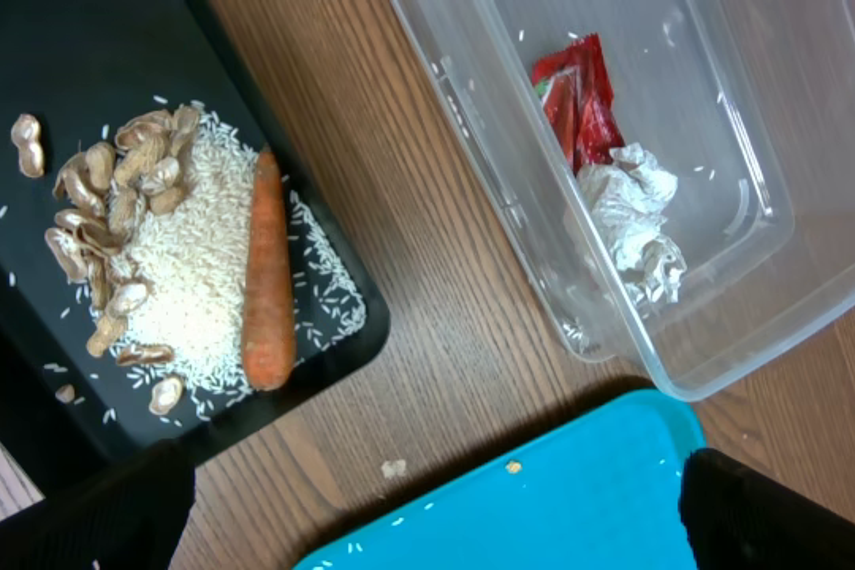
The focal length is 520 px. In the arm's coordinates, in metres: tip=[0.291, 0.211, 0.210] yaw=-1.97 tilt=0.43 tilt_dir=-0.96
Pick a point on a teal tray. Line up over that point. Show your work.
Teal tray: pixel (575, 513)
Going straight down, the gripper lands at: (351, 310)
Offset right in the picture: about 0.151 m
Offset up in the picture: about -0.146 m
Picture right, in the arm's axes = (cos(yaw), sin(yaw)) = (cos(-1.97), sin(-1.97)) = (-0.389, -0.921)
Picture up, in the arm's axes = (-sin(yaw), cos(yaw)) = (0.921, -0.389)
Move = offset right * picture right + offset up * picture up = 0.151 * (-0.389, -0.921) + (-0.146) * (0.921, -0.389) = (-0.193, -0.082) m
Goal = tip + move = (0.291, 0.211) + (-0.193, -0.082) = (0.098, 0.129) m
Length of the move = sqrt((-0.193)^2 + (-0.082)^2) = 0.210 m
Already lined up (within 0.02 m)? 0.210 >= 0.02, so no
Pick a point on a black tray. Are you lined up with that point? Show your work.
Black tray: pixel (68, 62)
Going straight down, the gripper lands at: (351, 310)
Offset right in the picture: about -0.140 m
Offset up in the picture: about 0.129 m
Picture right, in the arm's axes = (cos(yaw), sin(yaw)) = (cos(-1.97), sin(-1.97)) = (-0.389, -0.921)
Picture up, in the arm's axes = (-sin(yaw), cos(yaw)) = (0.921, -0.389)
Move = offset right * picture right + offset up * picture up = -0.140 * (-0.389, -0.921) + 0.129 * (0.921, -0.389) = (0.173, 0.079) m
Goal = tip + move = (0.291, 0.211) + (0.173, 0.079) = (0.464, 0.290) m
Length of the move = sqrt(0.173^2 + 0.079^2) = 0.190 m
Lined up (within 0.02 m)? 0.190 >= 0.02, so no
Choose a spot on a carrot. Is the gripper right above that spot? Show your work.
Carrot: pixel (269, 338)
Going straight down, the gripper lands at: (351, 310)
Offset right in the picture: about -0.044 m
Offset up in the picture: about -0.009 m
Picture right, in the arm's axes = (cos(yaw), sin(yaw)) = (cos(-1.97), sin(-1.97)) = (-0.389, -0.921)
Picture up, in the arm's axes = (-sin(yaw), cos(yaw)) = (0.921, -0.389)
Move = offset right * picture right + offset up * picture up = -0.044 * (-0.389, -0.921) + (-0.009) * (0.921, -0.389) = (0.009, 0.044) m
Goal = tip + move = (0.291, 0.211) + (0.009, 0.044) = (0.300, 0.255) m
Length of the move = sqrt(0.009^2 + 0.044^2) = 0.045 m
Lined up (within 0.02 m)? 0.045 >= 0.02, so no
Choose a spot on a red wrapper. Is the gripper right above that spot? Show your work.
Red wrapper: pixel (569, 72)
Going straight down, the gripper lands at: (351, 310)
Offset right in the picture: about 0.120 m
Offset up in the picture: about 0.137 m
Picture right, in the arm's axes = (cos(yaw), sin(yaw)) = (cos(-1.97), sin(-1.97)) = (-0.389, -0.921)
Picture up, in the arm's axes = (-sin(yaw), cos(yaw)) = (0.921, -0.389)
Move = offset right * picture right + offset up * picture up = 0.120 * (-0.389, -0.921) + 0.137 * (0.921, -0.389) = (0.079, -0.164) m
Goal = tip + move = (0.291, 0.211) + (0.079, -0.164) = (0.370, 0.047) m
Length of the move = sqrt(0.079^2 + (-0.164)^2) = 0.182 m
Lined up (within 0.02 m)? 0.182 >= 0.02, so no
